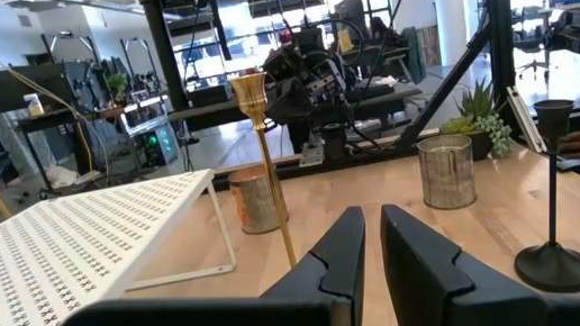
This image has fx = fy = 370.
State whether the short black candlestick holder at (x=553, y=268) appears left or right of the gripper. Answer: Right.
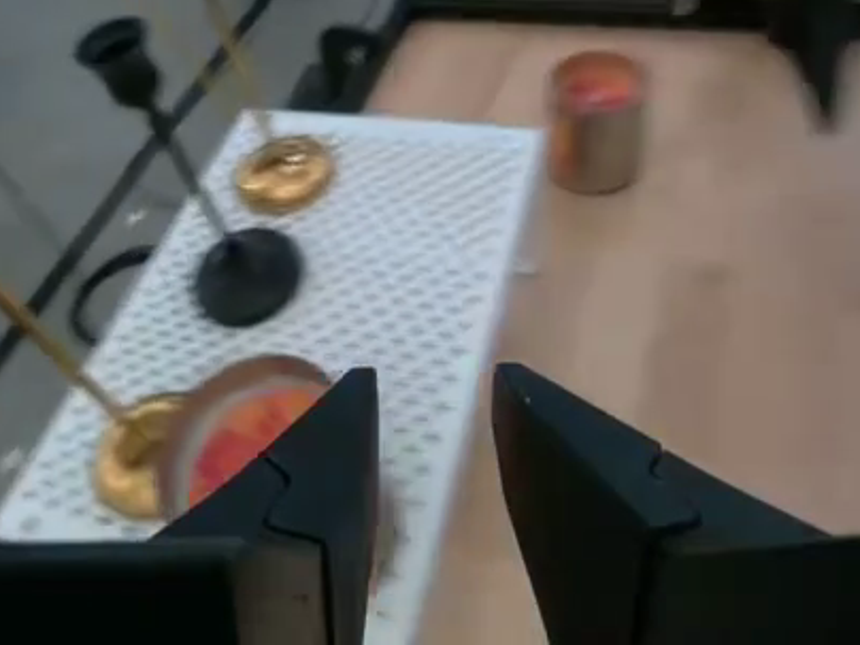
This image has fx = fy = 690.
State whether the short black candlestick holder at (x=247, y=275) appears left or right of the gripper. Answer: Left.
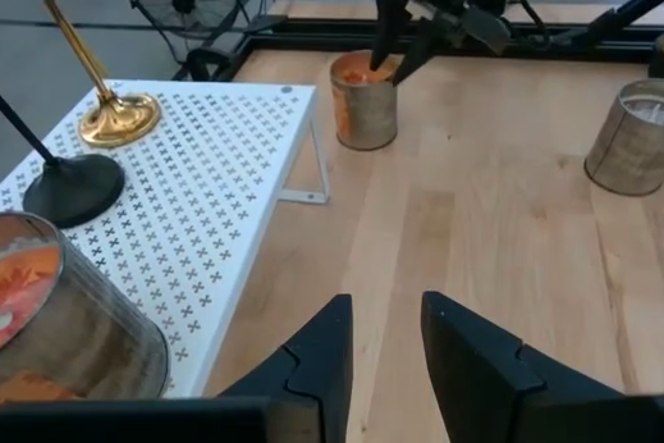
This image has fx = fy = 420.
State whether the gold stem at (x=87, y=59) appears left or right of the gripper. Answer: Left.
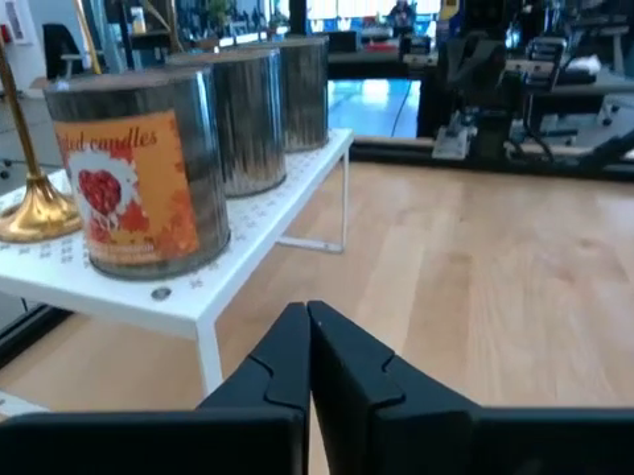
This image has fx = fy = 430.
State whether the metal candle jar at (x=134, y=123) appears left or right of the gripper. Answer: Left.
